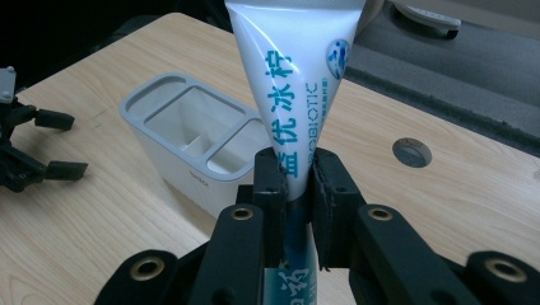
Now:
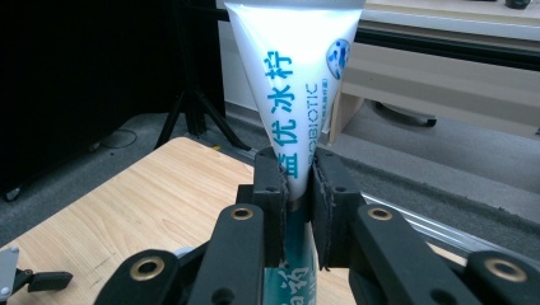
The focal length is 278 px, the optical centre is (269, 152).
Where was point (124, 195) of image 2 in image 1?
[119, 61]
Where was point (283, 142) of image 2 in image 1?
moved
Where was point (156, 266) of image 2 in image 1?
on the gripper
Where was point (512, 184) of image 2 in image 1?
[523, 100]
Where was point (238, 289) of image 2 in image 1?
on the gripper
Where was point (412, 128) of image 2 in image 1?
[428, 41]
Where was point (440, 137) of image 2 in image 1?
[457, 51]
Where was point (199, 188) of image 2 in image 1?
[193, 57]
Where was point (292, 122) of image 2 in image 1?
moved
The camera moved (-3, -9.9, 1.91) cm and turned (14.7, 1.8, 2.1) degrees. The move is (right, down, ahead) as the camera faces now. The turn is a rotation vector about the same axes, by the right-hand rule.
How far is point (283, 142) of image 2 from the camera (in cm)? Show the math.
Same point in image 1: it moved, so can't triangulate
Depth by eye ~ 8.7 cm
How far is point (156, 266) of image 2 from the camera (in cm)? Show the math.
Same point in image 1: it moves with the camera, so can't triangulate
Depth by eye ~ 5.8 cm
